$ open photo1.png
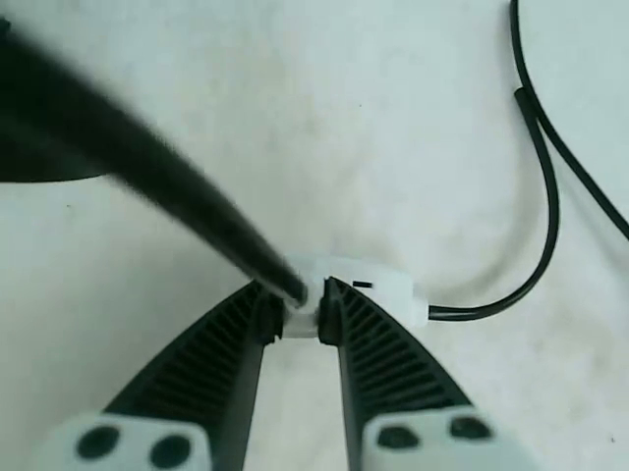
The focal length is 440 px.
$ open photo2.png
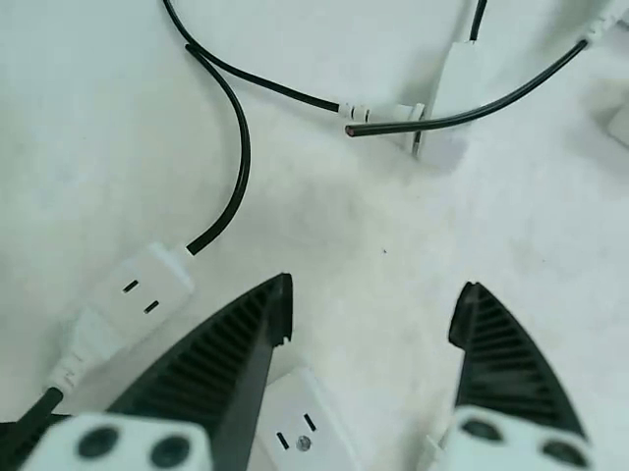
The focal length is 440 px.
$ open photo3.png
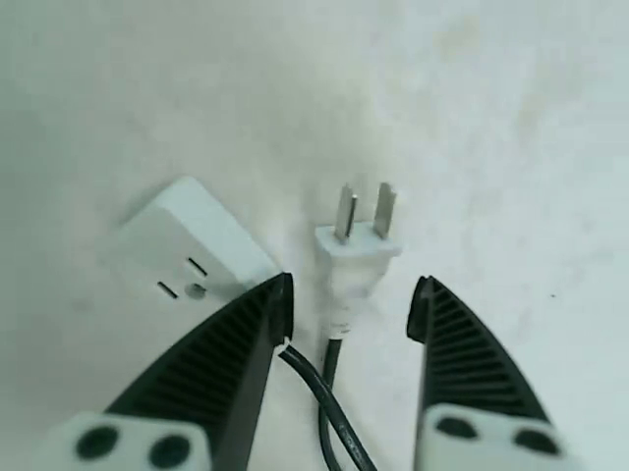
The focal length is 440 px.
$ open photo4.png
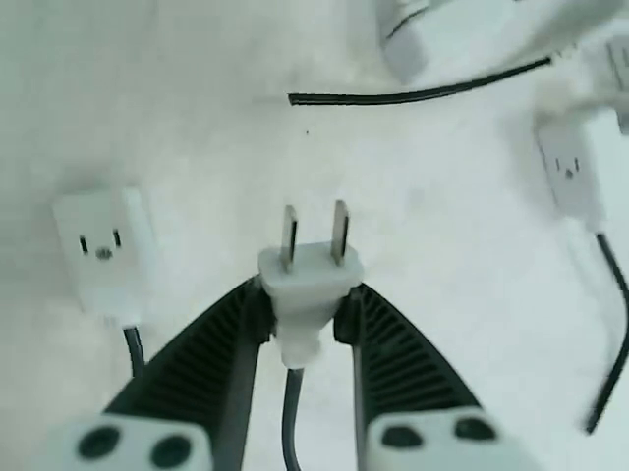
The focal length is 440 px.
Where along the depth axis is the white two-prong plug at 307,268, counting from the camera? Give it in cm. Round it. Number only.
13
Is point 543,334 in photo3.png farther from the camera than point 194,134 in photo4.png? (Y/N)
N
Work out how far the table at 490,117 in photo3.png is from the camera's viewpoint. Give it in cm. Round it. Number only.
12
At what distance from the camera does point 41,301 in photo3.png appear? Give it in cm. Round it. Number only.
14
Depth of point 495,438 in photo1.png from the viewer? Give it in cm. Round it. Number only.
7
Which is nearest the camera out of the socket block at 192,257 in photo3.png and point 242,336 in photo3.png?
point 242,336 in photo3.png
